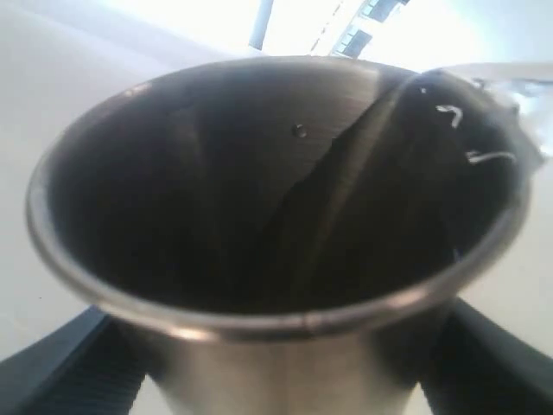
Q1. If I'm looking through this camera, how far away is the steel tumbler at [276, 216]?
A1. approximately 14.9 cm

Q2. i need the depth for pixel [492, 365]
A2. approximately 7.7 cm

Q3. So how far away from us is pixel [40, 376] in this picture?
A3. approximately 7.0 cm

Q4. pixel [266, 206] further from lens than pixel [337, 86]
Yes or no?
A4. yes

Q5. is the camera less than 8 cm away from pixel [194, 79]
Yes or no?
A5. no

Q6. Check whether pixel [278, 175] lies at a greater depth than pixel [54, 373]. Yes or no?
A6. yes

Q7. Calculate the distance from the steel tumbler at [276, 216] to pixel [54, 373].
A7. approximately 8.9 cm

